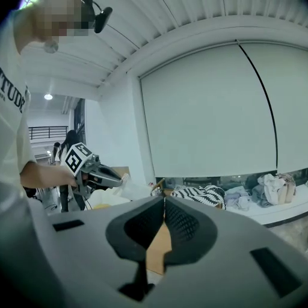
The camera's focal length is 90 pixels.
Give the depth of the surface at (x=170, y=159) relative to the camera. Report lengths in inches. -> 52.1 in
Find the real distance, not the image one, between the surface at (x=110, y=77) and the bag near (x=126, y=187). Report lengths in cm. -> 222.0 cm
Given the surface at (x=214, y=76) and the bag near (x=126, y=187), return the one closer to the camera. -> The bag near (x=126, y=187)
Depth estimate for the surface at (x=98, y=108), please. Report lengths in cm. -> 207.2 cm
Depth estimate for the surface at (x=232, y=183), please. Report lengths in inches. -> 42.8 in
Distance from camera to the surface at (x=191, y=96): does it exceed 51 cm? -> Yes
